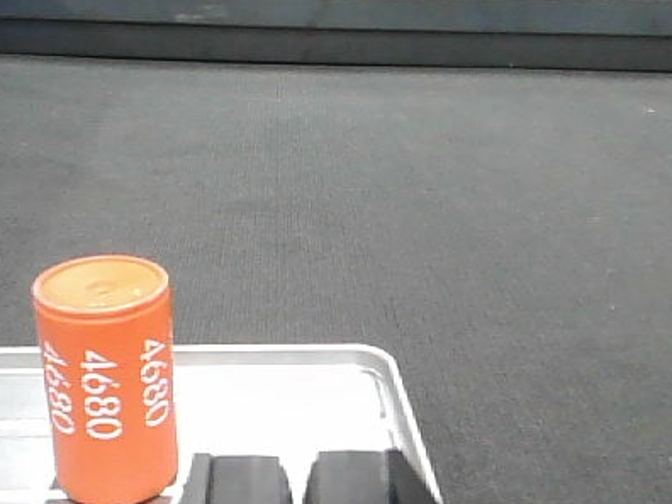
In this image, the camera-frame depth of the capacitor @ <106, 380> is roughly 27 cm.
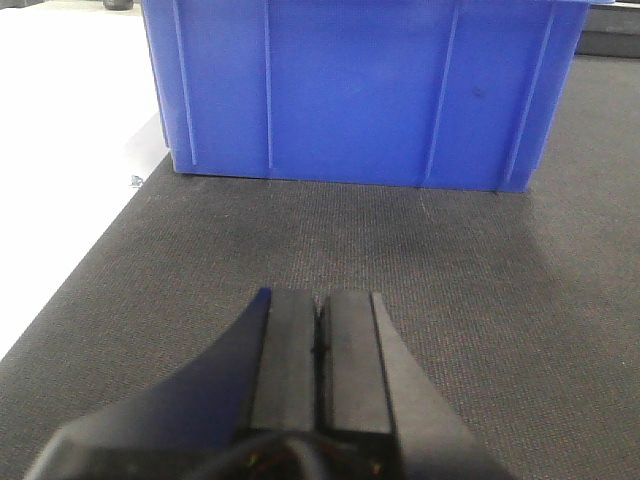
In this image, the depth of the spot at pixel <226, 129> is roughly 42 cm.
